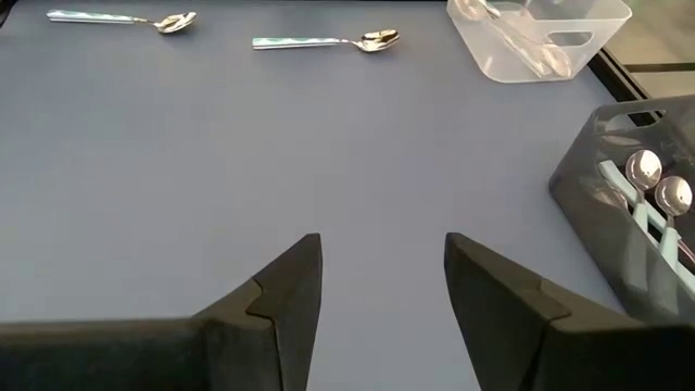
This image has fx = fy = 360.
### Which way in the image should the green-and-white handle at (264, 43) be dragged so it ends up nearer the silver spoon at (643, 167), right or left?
Right

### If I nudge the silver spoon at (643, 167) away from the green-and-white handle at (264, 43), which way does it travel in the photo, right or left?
Right

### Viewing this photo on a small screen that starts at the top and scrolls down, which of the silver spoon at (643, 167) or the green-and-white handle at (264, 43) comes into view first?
The green-and-white handle

